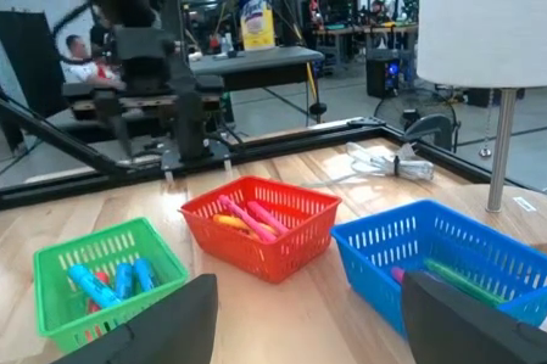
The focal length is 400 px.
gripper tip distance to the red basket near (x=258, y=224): 34.1 cm
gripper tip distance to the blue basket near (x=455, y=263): 29.9 cm
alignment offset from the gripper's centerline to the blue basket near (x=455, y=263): right by 15.6 cm, down by 10.8 cm
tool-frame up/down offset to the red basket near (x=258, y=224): down by 10.5 cm
